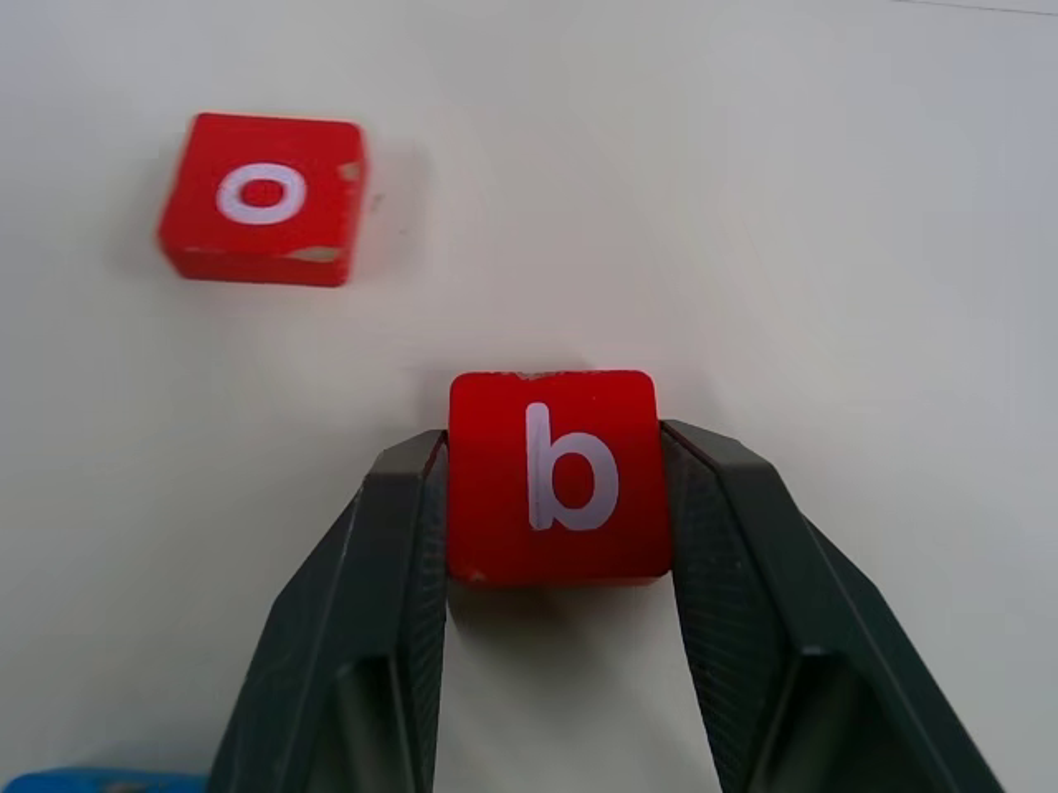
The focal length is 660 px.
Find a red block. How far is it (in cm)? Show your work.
Pixel: (262, 210)
Edge pixels: (173, 194), (359, 205)
Size in the image = √((359 - 173)² + (205 - 194)²) = 186 px
Actual size ≈ 3.1 cm
Distance = focal length × actual size / size in the image = 660 × 3.1 / 186 = 11.0 cm
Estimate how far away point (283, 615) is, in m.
0.06
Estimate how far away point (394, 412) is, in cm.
11.3
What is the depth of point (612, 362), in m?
0.12
